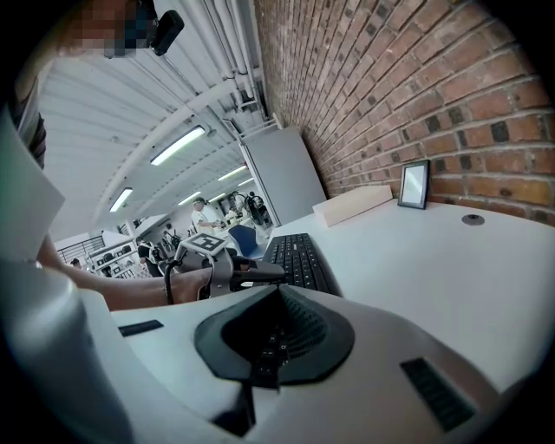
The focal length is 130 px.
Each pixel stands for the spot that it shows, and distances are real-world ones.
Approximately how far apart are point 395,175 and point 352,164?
303 mm

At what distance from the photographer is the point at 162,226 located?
4.088 metres

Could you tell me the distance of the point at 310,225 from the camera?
2.059 ft

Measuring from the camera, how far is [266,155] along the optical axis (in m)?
1.110

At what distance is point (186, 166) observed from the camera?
10.614 feet

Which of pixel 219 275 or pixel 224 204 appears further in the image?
pixel 224 204

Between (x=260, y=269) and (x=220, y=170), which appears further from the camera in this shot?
(x=220, y=170)

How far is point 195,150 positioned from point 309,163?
10.664 feet

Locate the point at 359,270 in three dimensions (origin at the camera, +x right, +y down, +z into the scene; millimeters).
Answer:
(159, 102, 228)

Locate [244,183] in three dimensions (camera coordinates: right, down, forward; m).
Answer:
(-1.126, -1.163, 3.986)

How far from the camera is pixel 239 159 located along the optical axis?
382.0 centimetres

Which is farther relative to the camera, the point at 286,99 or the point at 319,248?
the point at 286,99

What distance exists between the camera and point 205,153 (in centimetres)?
317.7

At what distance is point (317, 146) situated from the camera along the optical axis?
3.305 ft

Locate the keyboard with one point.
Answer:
(299, 255)

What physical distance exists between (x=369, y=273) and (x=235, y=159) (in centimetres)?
435.0

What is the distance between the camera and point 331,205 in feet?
1.802

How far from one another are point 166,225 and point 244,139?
476.3 centimetres
